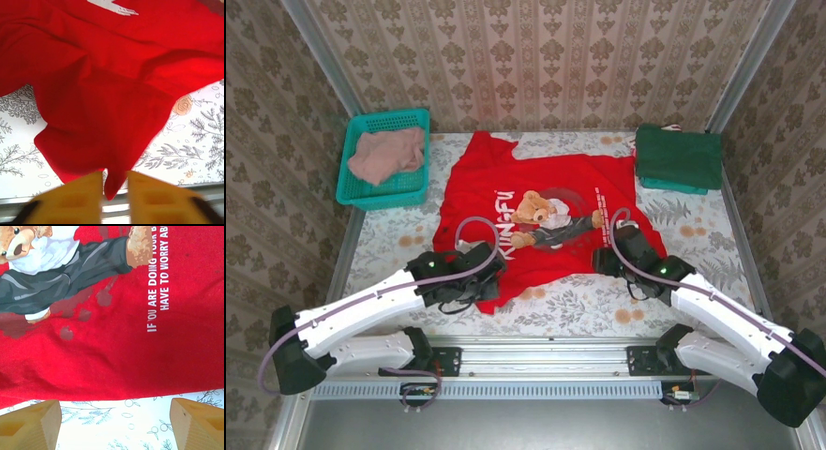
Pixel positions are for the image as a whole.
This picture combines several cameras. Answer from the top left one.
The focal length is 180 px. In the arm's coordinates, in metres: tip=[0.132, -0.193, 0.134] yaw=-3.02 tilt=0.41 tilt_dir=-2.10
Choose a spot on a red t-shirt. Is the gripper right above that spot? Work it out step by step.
Red t-shirt: pixel (101, 98)
Spot straight below the gripper: (89, 131)
Offset right in the image ≈ 0.015 m
Offset up in the image ≈ 0.037 m
Image right, in the arm's axes = (cos(yaw), sin(yaw)) = (cos(-3.02), sin(-3.02)) = (-0.993, -0.121)
Image up, in the arm's axes = (-sin(yaw), cos(yaw)) = (0.121, -0.993)
Move = offset right × image right + offset up × image up = 0.015 × (-0.993, -0.121) + 0.037 × (0.121, -0.993) = (-0.010, -0.039) m
Target = tip + move = (0.132, -0.193) + (-0.010, -0.039) = (0.122, -0.232) m
Length of the move = √((-0.010)² + (-0.039)²) = 0.040 m
Lined up (within 0.02 m)? 0.040 ≥ 0.02, so no
